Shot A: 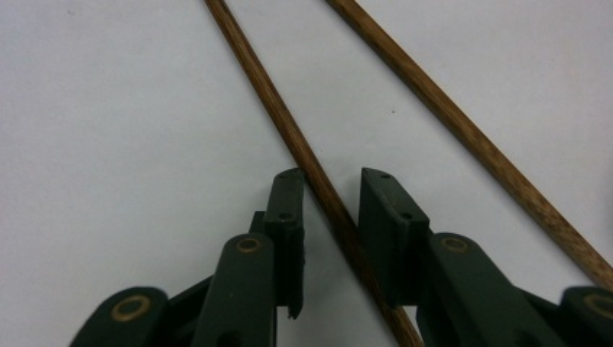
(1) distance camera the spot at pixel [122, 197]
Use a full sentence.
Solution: The spot at pixel [122, 197] appears at a camera distance of 10.7 centimeters.
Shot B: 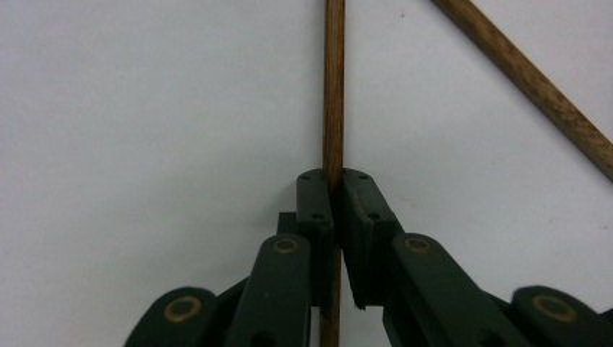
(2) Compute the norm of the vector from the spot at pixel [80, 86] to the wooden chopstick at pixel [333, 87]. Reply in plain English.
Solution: Straight-line distance, the spot at pixel [80, 86] to the wooden chopstick at pixel [333, 87]: 8.0 centimeters.
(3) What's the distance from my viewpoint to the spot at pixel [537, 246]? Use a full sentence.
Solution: From the lens, the spot at pixel [537, 246] is about 12.1 centimeters away.
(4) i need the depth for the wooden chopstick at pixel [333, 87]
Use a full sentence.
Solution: The depth at the wooden chopstick at pixel [333, 87] is 10.3 centimeters.
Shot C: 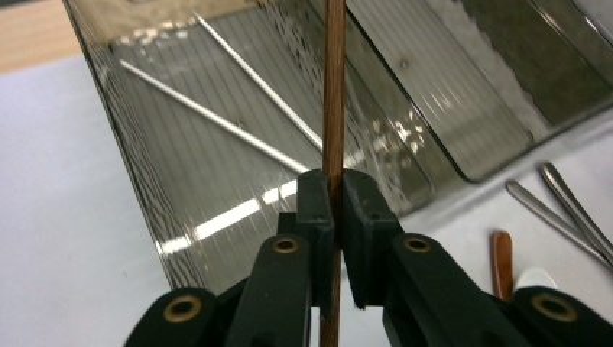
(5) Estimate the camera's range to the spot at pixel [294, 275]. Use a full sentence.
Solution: The depth at the spot at pixel [294, 275] is 6.1 centimeters.
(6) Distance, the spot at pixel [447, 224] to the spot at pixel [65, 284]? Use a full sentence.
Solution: Measured in 3D, the distance from the spot at pixel [447, 224] to the spot at pixel [65, 284] is 29.1 centimeters.
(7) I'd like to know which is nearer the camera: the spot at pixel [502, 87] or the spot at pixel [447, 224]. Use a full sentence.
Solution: Of the two, the spot at pixel [502, 87] and the spot at pixel [447, 224], the one nearest the camera is the spot at pixel [447, 224].
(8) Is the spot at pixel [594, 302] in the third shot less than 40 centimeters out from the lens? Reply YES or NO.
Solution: YES.
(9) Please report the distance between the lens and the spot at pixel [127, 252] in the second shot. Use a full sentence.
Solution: The camera sees the spot at pixel [127, 252] in the second shot at a depth of 10.7 centimeters.
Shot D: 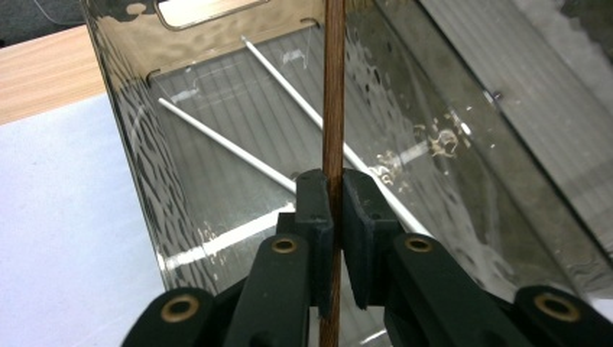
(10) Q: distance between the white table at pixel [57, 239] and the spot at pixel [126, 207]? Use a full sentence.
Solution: A straight line from the white table at pixel [57, 239] to the spot at pixel [126, 207] would be 4.7 centimeters long.
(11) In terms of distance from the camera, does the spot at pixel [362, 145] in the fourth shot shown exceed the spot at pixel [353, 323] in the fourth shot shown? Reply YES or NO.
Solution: YES.
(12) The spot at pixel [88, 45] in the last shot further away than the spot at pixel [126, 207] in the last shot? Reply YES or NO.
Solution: YES.
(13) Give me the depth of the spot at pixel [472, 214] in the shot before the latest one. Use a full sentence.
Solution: The distance between the lens and the spot at pixel [472, 214] in the shot before the latest one is 26.8 centimeters.
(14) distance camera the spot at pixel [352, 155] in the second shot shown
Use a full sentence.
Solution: From the lens, the spot at pixel [352, 155] in the second shot shown is about 10.7 centimeters away.
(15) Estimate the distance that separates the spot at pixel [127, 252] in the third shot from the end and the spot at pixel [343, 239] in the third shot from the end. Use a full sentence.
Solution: From the spot at pixel [127, 252] in the third shot from the end to the spot at pixel [343, 239] in the third shot from the end it is 7.4 centimeters.
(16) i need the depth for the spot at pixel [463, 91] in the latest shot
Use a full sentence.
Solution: The depth at the spot at pixel [463, 91] in the latest shot is 16.5 centimeters.
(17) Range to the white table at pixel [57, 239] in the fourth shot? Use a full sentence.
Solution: The white table at pixel [57, 239] in the fourth shot sits 20.5 centimeters from the camera.
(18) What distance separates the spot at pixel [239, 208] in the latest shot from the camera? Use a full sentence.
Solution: From the lens, the spot at pixel [239, 208] in the latest shot is about 21.2 centimeters away.
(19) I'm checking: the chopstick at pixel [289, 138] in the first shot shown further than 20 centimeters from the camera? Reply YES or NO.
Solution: NO.
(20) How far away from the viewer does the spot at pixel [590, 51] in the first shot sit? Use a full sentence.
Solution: Seen from the camera, the spot at pixel [590, 51] in the first shot lies at a depth of 11.5 centimeters.
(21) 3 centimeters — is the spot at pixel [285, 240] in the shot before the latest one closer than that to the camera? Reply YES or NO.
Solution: NO.
